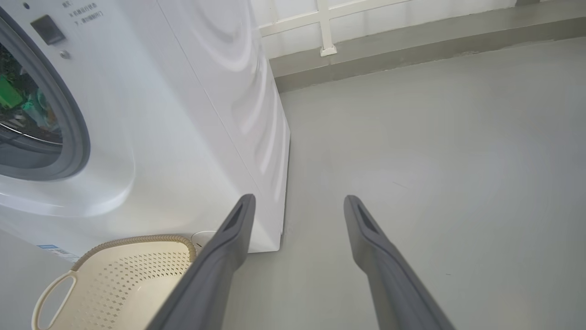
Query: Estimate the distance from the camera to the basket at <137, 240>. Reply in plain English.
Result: Seen from the camera, the basket at <137, 240> lies at a depth of 17.6 inches.
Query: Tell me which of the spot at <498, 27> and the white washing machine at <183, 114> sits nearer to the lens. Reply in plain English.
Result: In the depth comparison of the spot at <498, 27> and the white washing machine at <183, 114>, the closer one is the white washing machine at <183, 114>.
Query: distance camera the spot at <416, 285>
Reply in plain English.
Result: From where the picture was taken, the spot at <416, 285> is about 2.6 inches away.
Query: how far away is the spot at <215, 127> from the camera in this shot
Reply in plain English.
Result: Looking through the camera, the spot at <215, 127> is about 11.5 inches away.
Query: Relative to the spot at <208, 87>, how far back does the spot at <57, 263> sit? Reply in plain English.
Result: The offset in depth of the spot at <57, 263> relative to the spot at <208, 87> is 14.7 inches.
